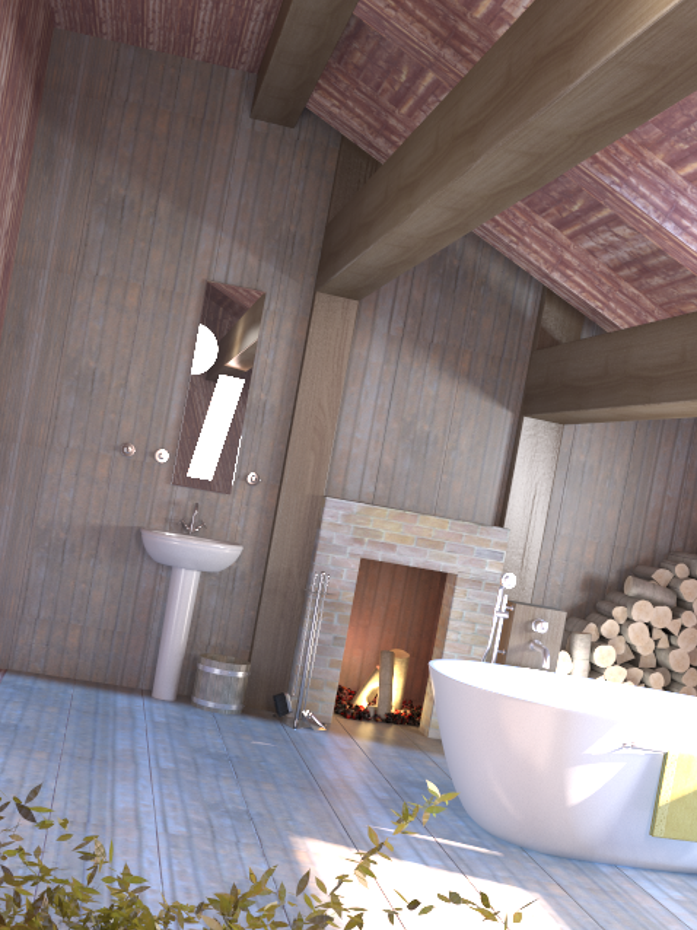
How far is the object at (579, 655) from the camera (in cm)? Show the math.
Endpoints: (579, 632), (579, 676)
Physical span ~ 26.0 cm
Apparent span = 676 - 632 = 44 px
Focal length ~ 1290 px
Depth = focal length * physical span / apparent span = 1290 * 26.0 / 44 = 762.3 cm
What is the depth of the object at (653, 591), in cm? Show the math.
Endpoints: (624, 582), (677, 600)
Physical span ~ 33.2 cm
Apparent span = sqrt((677 - 624)**2 + (600 - 582)**2) = 56 px
Depth = focal length * physical span / apparent span = 1290 * 33.2 / 56 = 764.8 cm
